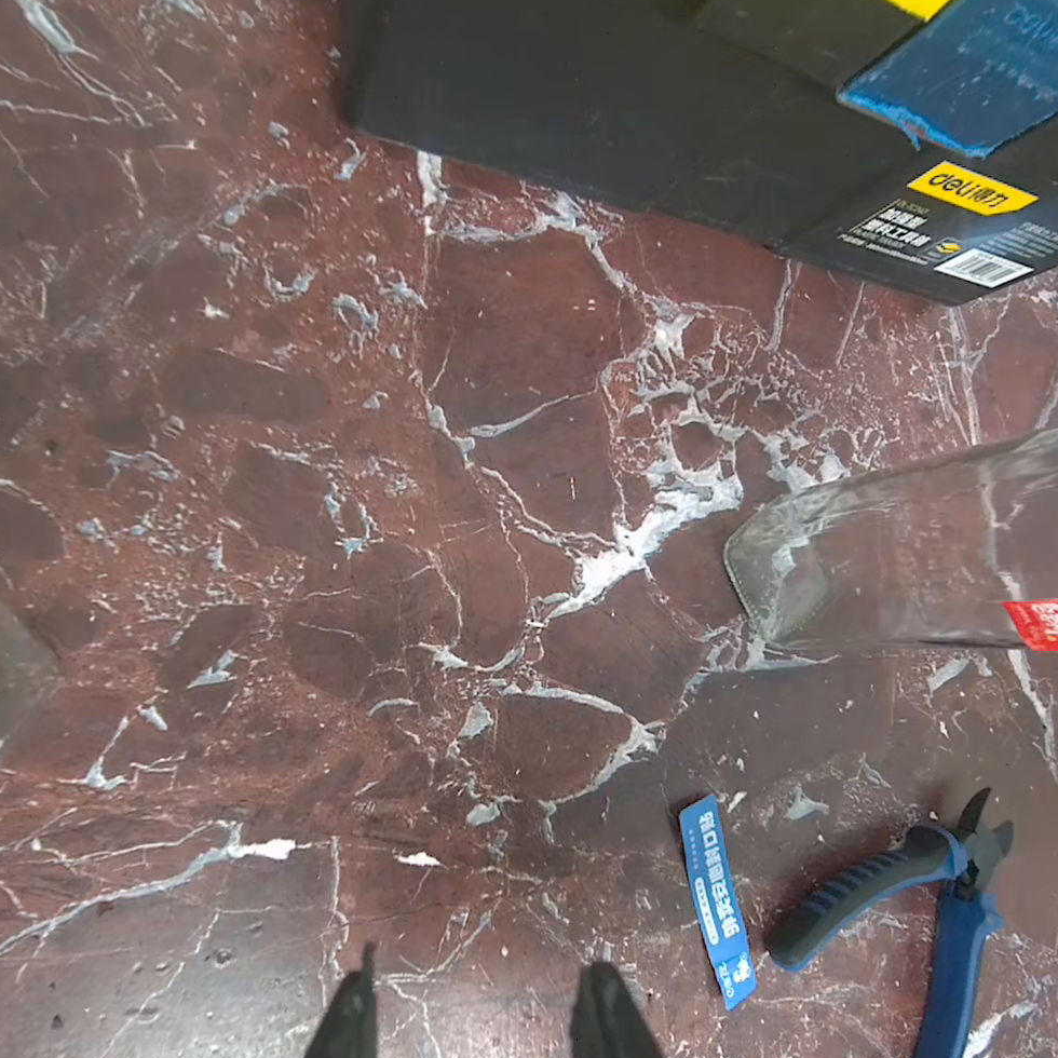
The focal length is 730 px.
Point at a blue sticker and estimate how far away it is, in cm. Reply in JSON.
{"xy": [713, 892], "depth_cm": 30.4}
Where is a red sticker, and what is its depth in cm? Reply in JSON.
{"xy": [1052, 622], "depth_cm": 21.1}
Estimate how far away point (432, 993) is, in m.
0.26
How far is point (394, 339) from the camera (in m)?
0.27
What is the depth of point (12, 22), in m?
0.23
